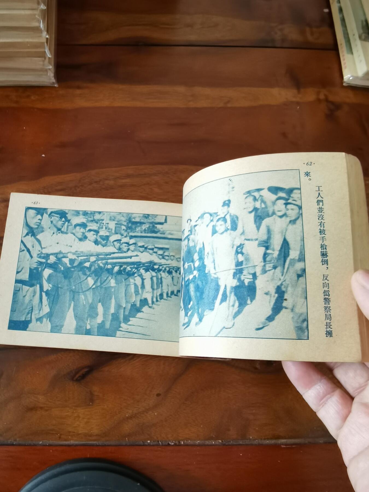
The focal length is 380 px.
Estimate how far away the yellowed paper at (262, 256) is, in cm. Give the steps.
Edges: (274, 154), (274, 360)
True size ≈ 10.9 cm
Size in pixels = 360 − 154 = 206 px
Distance = focal length × true size ÷ size in pixels = 380 × 10.9 ÷ 206 = 20.1 cm
